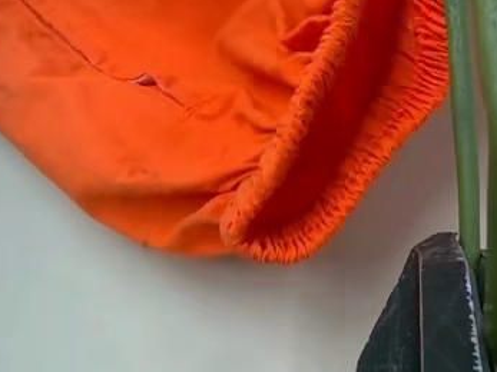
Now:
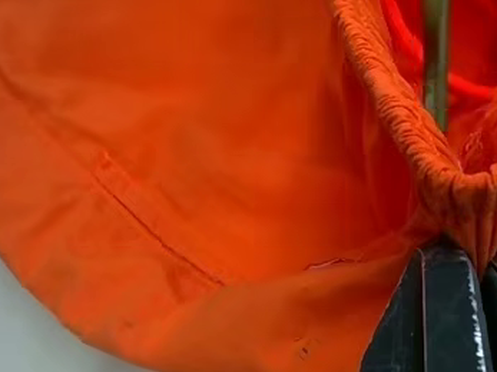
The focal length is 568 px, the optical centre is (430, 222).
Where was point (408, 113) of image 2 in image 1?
moved
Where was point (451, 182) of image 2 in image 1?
moved
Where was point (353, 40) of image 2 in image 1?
moved
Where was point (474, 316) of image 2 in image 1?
on the gripper
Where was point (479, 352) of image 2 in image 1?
on the gripper
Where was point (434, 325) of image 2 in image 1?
on the gripper
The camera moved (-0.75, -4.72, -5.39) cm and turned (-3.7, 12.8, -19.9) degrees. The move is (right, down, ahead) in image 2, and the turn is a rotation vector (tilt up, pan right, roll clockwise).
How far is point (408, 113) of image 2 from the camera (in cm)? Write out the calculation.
Same point in image 1: it moved, so can't triangulate
Estimated depth ≈ 8.5 cm
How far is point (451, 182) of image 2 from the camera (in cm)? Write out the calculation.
Same point in image 1: it moved, so can't triangulate
Estimated depth ≈ 7.7 cm
